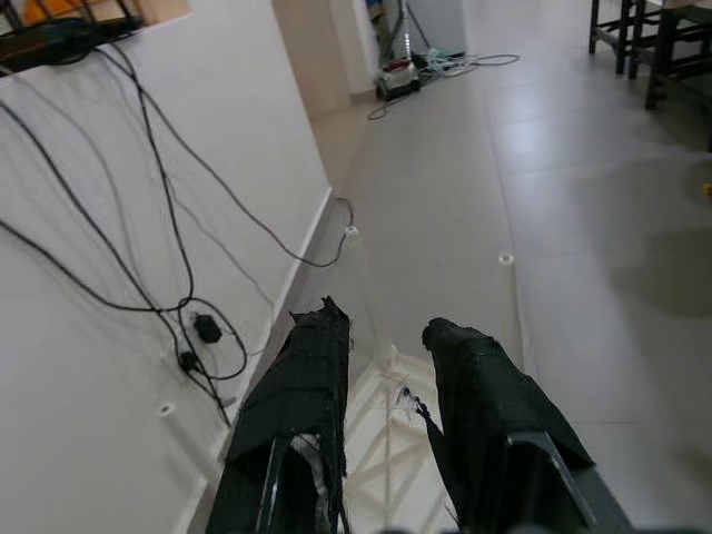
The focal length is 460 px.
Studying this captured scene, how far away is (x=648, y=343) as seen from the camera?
3.211ft

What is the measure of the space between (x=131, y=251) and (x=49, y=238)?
0.494 ft

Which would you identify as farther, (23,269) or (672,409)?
(672,409)

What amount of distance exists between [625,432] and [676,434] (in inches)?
3.31

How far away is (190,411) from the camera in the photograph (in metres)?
0.892

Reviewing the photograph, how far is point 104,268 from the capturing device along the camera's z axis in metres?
0.713

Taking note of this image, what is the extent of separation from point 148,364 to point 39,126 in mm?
406

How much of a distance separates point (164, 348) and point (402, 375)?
0.522m

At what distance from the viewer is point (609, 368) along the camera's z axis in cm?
95.8

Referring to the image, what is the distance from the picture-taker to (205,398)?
3.068 feet

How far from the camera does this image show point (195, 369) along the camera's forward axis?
2.962 ft

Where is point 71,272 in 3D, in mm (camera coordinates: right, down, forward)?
(-413, 0, 657)

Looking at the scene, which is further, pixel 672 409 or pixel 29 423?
pixel 672 409

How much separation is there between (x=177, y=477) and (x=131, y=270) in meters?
0.389

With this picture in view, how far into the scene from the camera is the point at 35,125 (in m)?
0.621

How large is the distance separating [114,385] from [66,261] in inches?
8.18

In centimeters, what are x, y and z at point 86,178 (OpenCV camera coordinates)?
(-41.4, -14.2, 69.2)

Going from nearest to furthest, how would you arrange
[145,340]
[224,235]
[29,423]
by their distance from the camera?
[29,423]
[145,340]
[224,235]

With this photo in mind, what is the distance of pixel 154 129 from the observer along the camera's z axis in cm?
84.5

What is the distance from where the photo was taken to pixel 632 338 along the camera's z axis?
99.4cm

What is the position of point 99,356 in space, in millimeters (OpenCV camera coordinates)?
(-396, 129, 697)

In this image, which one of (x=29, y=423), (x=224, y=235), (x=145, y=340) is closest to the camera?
(x=29, y=423)

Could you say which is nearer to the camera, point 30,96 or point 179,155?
point 30,96
